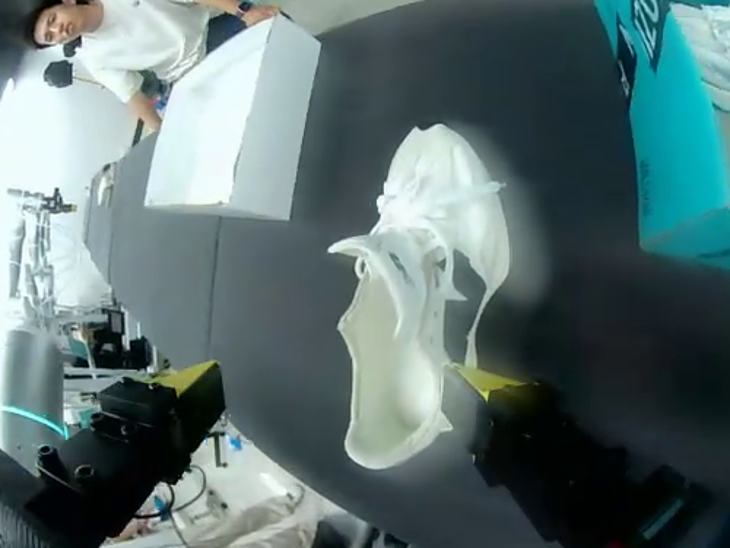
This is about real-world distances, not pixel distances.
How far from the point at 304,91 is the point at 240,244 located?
0.856ft

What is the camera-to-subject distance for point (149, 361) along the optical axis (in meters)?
1.957

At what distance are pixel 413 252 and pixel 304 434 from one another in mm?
332

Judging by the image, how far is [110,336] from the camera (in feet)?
8.577

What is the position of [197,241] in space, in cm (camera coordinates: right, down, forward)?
(-33.9, -6.3, 56.0)

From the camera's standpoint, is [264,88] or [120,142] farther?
[120,142]

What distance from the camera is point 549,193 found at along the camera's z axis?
9.09 inches

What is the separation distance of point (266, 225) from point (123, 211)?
3.586 ft

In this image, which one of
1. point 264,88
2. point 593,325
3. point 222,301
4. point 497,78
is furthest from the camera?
point 222,301

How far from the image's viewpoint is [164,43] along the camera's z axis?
72.7 cm

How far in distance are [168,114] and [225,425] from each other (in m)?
1.999

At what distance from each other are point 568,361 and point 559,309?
0.048m

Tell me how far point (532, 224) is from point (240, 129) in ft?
1.556

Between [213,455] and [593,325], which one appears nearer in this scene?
[593,325]

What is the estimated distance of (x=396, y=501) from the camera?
305 mm

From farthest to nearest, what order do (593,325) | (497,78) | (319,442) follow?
(319,442)
(497,78)
(593,325)

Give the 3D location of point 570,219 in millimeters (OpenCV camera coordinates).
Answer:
(179, -43, 221)

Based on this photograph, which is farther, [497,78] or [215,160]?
[215,160]

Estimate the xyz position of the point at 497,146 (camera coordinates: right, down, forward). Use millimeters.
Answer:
(128, -117, 255)

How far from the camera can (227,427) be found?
180.6cm

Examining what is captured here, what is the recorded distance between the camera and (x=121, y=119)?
2.819 meters

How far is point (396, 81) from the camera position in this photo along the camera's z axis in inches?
12.28

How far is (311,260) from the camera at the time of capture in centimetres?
38.2
